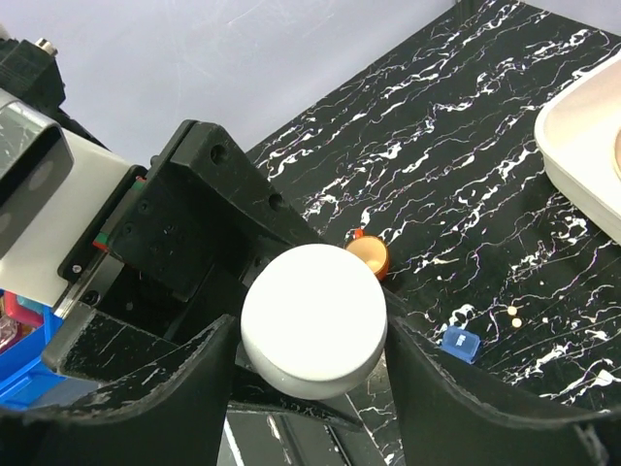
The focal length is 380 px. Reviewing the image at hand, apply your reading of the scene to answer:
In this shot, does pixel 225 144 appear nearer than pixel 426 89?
Yes

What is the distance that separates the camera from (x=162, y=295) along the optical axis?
0.159m

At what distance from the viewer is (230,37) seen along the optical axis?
0.693m

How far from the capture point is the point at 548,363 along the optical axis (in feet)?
1.416

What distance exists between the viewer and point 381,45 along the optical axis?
2.703 feet

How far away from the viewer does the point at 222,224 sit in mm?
170

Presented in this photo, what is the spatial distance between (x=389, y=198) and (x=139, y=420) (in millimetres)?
569

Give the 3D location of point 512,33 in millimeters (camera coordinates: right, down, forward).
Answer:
(355, -364, 672)

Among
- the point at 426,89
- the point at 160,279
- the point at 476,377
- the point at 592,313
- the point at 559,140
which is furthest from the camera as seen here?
the point at 426,89

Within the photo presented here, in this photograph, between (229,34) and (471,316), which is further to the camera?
(229,34)

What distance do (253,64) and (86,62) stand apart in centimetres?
29.1

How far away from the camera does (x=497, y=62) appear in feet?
2.147

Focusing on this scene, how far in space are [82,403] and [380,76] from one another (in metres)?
0.771

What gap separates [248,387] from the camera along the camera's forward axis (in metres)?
0.151

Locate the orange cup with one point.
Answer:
(369, 254)

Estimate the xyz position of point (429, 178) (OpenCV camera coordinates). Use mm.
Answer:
(181, -93, 597)

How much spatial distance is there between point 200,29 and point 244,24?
0.080 m

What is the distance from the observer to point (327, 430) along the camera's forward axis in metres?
0.476
